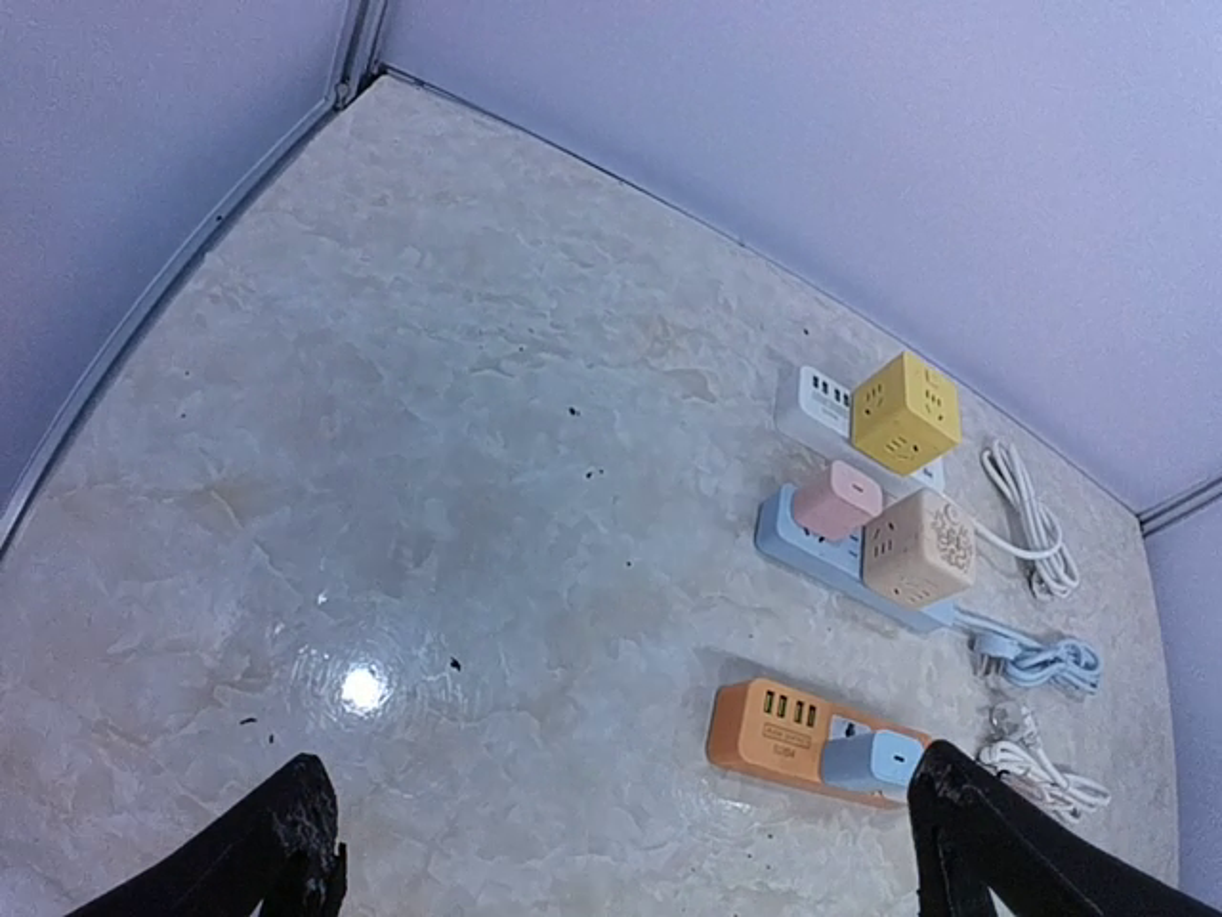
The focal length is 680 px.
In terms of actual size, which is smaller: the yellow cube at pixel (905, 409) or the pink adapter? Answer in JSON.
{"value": "pink adapter"}
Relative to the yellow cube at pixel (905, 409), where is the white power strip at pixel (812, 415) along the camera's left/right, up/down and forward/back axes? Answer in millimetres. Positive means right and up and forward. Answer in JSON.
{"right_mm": -56, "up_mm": -2, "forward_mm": 43}
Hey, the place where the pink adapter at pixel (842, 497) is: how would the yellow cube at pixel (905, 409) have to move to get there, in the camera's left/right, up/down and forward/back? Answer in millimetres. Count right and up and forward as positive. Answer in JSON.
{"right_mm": -62, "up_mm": -57, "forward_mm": -41}
